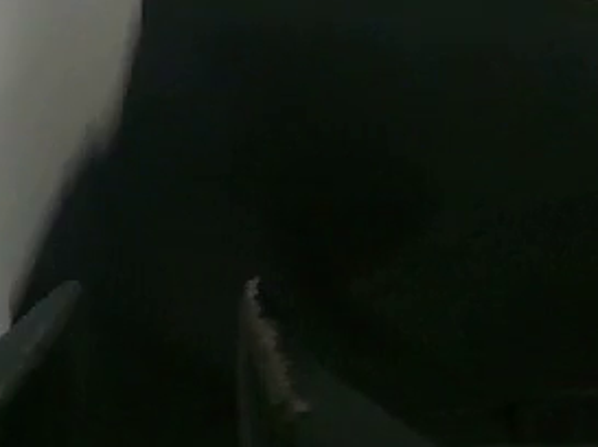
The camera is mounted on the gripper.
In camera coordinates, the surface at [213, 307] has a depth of 27.1cm.
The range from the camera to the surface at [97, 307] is 26.0cm.
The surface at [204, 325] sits 27.0cm from the camera.
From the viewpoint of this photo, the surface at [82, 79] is 25.8cm away.
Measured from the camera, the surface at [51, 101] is 25.3cm away.
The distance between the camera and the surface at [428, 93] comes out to 27.4cm.
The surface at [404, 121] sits 27.2cm from the camera.
